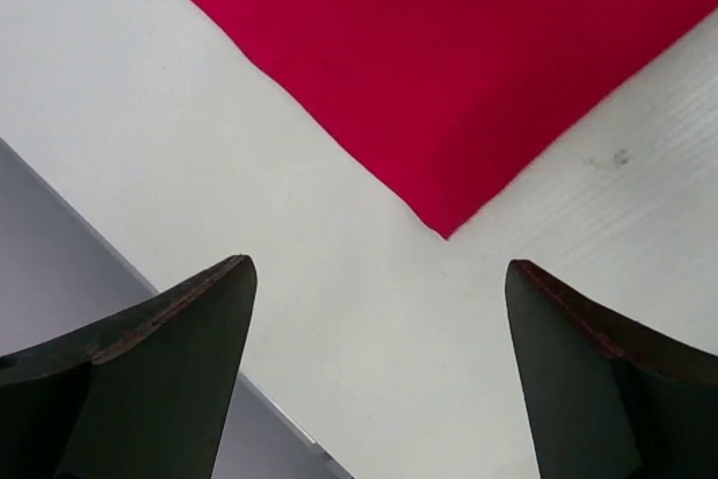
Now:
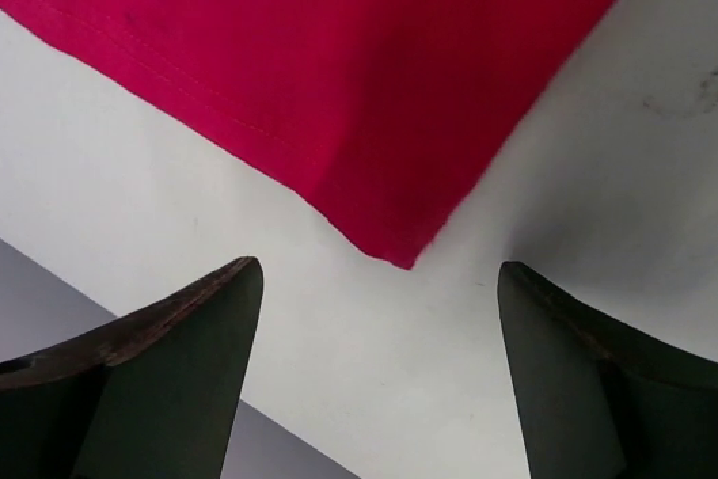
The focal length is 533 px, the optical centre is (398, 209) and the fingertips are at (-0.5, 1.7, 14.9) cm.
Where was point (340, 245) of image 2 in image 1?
[405, 216]
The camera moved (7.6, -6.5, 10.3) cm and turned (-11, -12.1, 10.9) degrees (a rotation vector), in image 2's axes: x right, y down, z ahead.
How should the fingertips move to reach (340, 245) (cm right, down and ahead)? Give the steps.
In image 1: (405, 216)
Lens distortion: small
Corrected for the turn = (405, 216) rotated by (11, 12.1, -10.9) degrees = (512, 99)
Disparity in x = 512 − 340 = 172 px
Pixels from centre = 512 − 398 = 114 px
Depth = (focal length × move right − pixels from centre × move ahead) / disparity = (533 × 7.6 − 114 × 10.3) / 172 = (4050.8 − 1174.2) / 172 = 2876.6 / 172 = 16.7 cm
Right of the camera = (x − centre x) × depth / focal length = (340 − 398) × 16.7 / 533 = -1.8 cm
Down from the camera = (y − centre y) × depth / focal length = (245 − 209) × 16.7 / 533 = 1.1 cm
Offset = (right, down, depth) − fingertips = (-1.8, 1.1, 16.7) − (-0.5, 1.7, 14.9) = (-1.3, -0.6, 1.8) cm
Between the fingers? no
